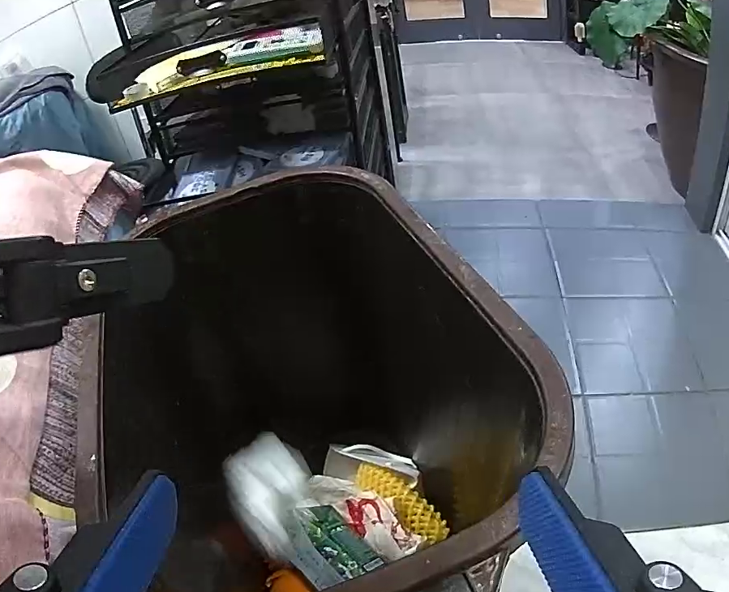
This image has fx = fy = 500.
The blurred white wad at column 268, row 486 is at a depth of 40.5cm.
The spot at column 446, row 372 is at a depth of 31.0cm.
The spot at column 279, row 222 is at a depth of 37.6cm.
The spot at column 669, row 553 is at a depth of 65.2cm.
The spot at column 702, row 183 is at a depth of 123.0cm.
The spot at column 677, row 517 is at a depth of 69.6cm.
